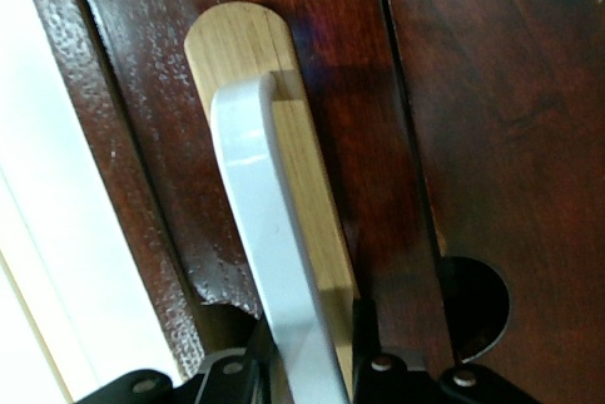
[request] For alignment with the handle at column 266, row 252, what lateral step should the arm take, in meters? A rough figure will do. Leave out the unit. Use signs: + is right.
[reply] -0.01
[request] In the picture from the camera on the wrist, what's the up/down difference between the pale strip at column 253, row 45 and the gripper's direction line, in meters? A rough figure will do. Leave out the unit. Positive means up.
[reply] 0.08
[request] wrist camera: gripper needs up or down to point at the handle at column 266, row 252?
[reply] up
[request] Would you say the pale strip at column 253, row 45 is left or right of the gripper?
[reply] left
